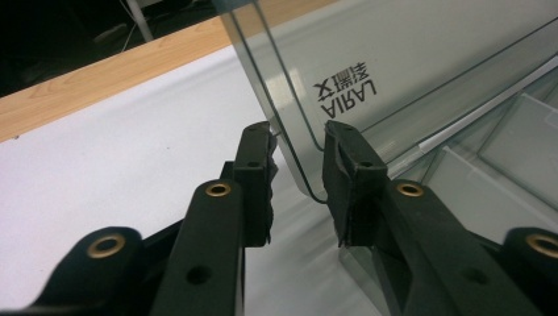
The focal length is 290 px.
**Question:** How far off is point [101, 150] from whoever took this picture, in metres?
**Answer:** The camera is separated from point [101, 150] by 0.177 metres.

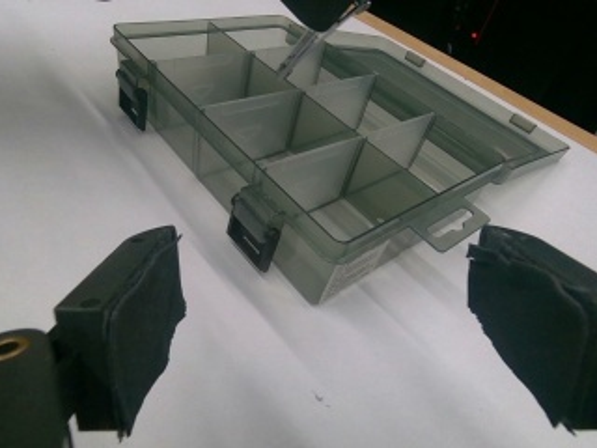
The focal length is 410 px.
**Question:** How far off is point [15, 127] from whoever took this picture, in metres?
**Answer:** The camera is separated from point [15, 127] by 0.213 metres.

